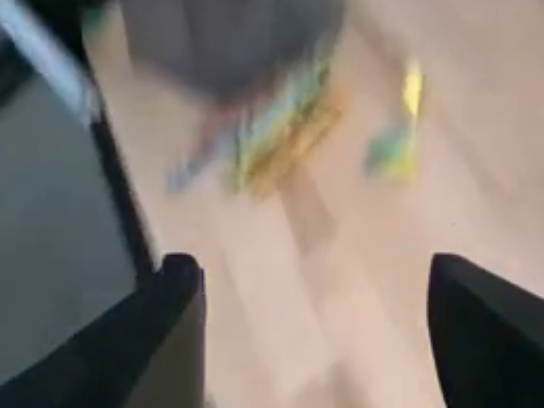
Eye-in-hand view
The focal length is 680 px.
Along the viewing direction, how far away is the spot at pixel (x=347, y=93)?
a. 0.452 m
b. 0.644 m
a.
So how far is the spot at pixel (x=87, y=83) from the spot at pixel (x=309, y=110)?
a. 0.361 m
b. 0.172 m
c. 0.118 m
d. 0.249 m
d.
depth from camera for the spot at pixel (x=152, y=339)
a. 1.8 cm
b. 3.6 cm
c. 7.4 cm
c.
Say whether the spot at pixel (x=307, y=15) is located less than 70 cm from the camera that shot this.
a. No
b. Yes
b.
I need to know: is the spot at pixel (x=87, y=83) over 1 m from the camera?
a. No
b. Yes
a.
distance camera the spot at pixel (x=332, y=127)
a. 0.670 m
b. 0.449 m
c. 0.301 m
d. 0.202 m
b.
